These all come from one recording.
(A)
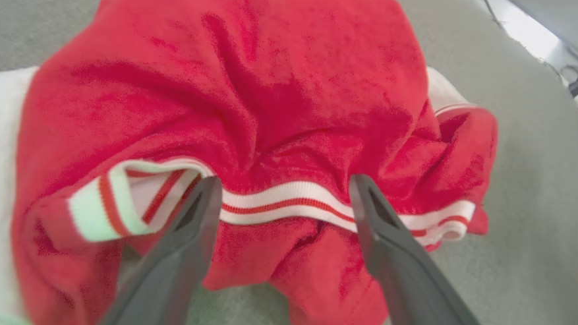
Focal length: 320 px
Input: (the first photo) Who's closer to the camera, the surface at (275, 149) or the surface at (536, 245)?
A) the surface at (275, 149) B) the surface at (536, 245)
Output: A
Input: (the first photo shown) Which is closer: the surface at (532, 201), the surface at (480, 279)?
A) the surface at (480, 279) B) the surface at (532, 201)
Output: A
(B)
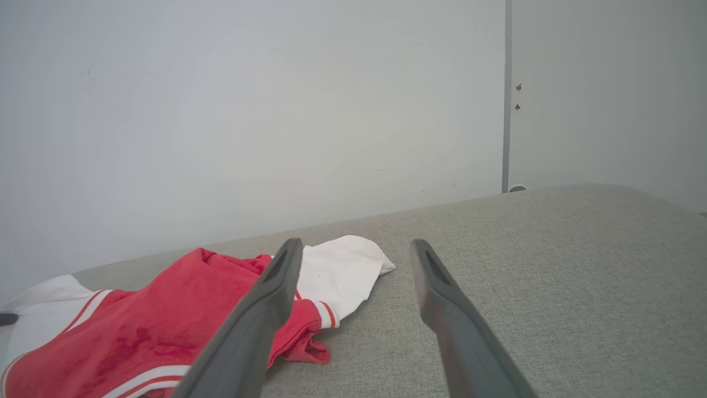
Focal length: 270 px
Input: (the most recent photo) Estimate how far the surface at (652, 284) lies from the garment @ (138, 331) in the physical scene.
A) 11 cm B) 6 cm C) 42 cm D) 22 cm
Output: C
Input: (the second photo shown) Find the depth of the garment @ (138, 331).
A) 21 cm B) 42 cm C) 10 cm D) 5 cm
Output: A
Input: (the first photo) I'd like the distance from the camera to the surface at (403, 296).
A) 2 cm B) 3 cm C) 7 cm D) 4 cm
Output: C
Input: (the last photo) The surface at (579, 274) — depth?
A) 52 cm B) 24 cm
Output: B
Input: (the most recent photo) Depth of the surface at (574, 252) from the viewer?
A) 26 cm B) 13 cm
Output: A
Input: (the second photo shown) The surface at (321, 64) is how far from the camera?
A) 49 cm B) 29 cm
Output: A
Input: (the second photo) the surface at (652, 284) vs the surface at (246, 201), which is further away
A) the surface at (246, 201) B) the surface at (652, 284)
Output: A
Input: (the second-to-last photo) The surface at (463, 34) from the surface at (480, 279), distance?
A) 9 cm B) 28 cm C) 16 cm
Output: B
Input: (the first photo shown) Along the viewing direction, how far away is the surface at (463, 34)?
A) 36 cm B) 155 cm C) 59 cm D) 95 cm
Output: A
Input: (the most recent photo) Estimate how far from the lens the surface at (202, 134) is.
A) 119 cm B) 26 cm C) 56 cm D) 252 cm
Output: C
